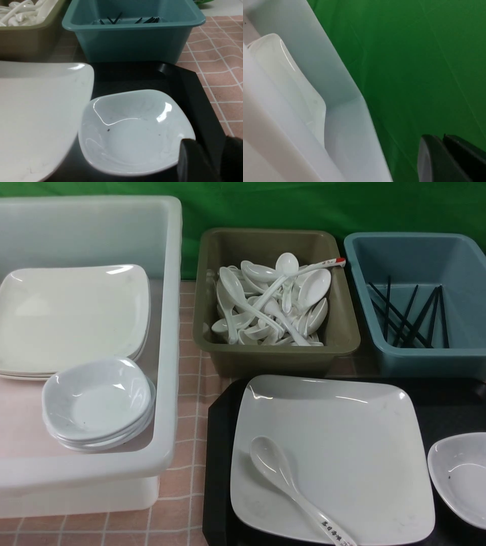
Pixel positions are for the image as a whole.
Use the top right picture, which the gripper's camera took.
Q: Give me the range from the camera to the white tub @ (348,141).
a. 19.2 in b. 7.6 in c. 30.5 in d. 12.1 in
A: a. 19.2 in
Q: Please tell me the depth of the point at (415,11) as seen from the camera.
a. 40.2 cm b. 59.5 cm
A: b. 59.5 cm
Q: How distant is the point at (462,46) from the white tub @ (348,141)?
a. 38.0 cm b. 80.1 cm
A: a. 38.0 cm
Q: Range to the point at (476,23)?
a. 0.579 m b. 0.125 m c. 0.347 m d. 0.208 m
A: a. 0.579 m
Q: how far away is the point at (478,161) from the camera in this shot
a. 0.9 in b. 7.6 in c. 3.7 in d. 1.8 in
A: c. 3.7 in
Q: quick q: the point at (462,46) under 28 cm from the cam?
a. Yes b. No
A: b. No
